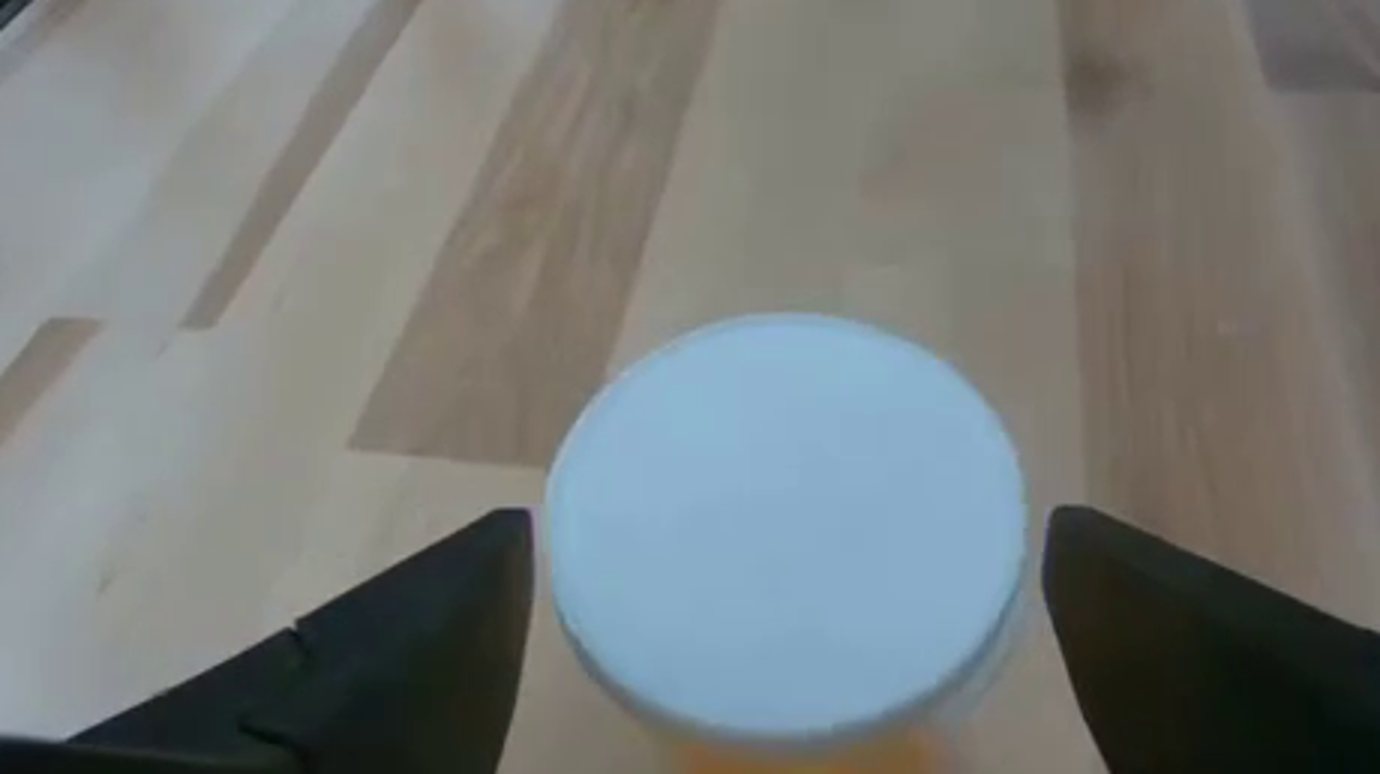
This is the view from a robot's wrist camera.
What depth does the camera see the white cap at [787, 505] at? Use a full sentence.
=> The white cap at [787, 505] has a depth from the camera of 3.5 inches.
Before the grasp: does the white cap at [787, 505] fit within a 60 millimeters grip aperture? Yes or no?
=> yes
